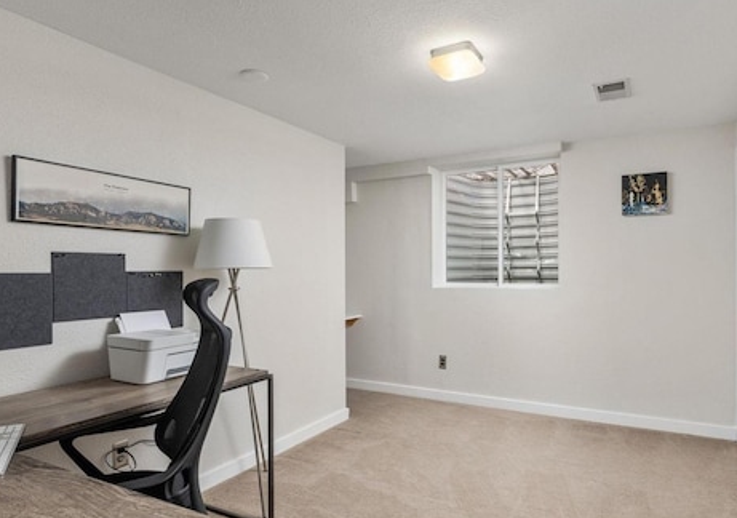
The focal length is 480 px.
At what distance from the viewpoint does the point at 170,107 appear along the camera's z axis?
2792 mm

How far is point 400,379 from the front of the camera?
485cm

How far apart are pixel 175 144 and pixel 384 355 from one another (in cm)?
298

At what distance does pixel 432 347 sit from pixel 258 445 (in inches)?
86.4

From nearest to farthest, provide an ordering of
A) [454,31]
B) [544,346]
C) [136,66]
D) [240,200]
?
[454,31], [136,66], [240,200], [544,346]

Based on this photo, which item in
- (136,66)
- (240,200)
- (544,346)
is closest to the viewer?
(136,66)

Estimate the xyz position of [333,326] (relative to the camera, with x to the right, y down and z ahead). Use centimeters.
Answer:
(-28, 57, 396)

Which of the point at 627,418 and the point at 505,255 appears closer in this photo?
the point at 627,418

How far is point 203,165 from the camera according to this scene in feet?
9.68

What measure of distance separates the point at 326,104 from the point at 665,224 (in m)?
2.66

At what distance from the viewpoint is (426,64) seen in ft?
8.26

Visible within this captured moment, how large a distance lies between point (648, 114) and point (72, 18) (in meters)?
3.27

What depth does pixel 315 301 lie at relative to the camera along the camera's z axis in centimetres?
377

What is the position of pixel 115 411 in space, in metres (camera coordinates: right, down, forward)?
(-0.90, 0.56, 1.79)

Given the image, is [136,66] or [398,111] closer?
[136,66]

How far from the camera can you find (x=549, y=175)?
420 cm

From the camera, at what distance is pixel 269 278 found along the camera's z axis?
3.35m

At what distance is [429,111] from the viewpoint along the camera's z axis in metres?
3.25

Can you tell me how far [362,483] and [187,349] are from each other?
1.28 metres

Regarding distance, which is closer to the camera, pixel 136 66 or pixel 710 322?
pixel 136 66

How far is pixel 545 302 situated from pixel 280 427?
7.86 feet

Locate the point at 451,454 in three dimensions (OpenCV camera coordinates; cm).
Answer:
(58, 135, 316)

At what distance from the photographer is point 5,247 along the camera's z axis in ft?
6.98
